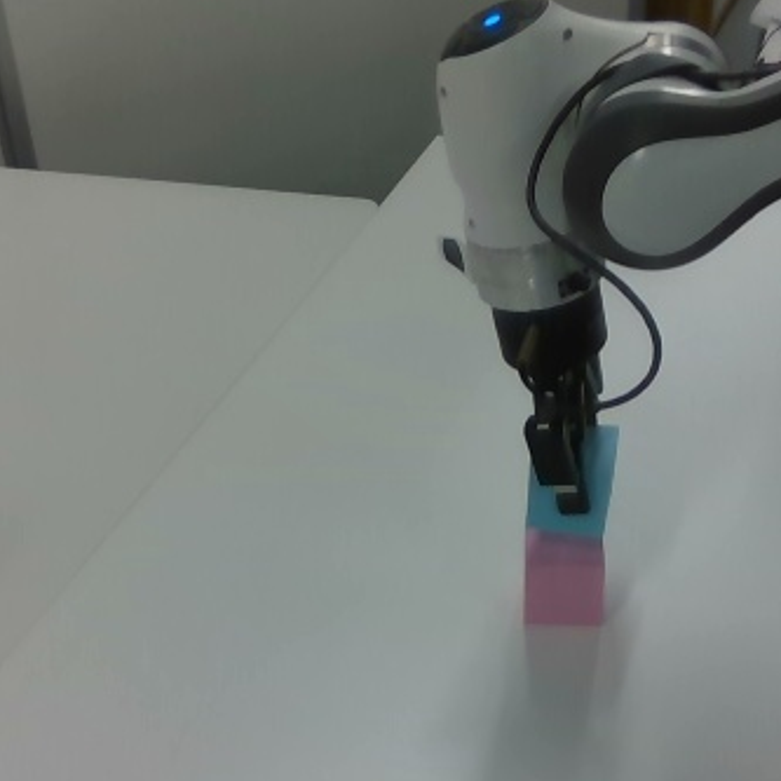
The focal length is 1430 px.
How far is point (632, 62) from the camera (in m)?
0.838
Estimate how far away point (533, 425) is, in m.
0.970
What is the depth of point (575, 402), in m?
1.000
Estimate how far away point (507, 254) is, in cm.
91.5
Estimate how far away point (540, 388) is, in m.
0.982
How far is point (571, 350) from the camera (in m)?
0.962
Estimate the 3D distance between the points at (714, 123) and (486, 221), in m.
0.180
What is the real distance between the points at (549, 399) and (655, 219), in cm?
21.3
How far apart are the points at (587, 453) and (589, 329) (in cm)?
15.3
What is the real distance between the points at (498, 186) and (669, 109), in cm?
13.9
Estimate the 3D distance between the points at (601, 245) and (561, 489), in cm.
24.5
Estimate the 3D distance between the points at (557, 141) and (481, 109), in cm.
5.2
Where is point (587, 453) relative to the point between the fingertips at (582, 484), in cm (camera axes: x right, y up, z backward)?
0.6, 2.4, -1.7
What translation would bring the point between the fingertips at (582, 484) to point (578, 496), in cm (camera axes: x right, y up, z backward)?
-1.1, -1.0, 4.4
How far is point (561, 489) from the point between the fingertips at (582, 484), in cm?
5.0
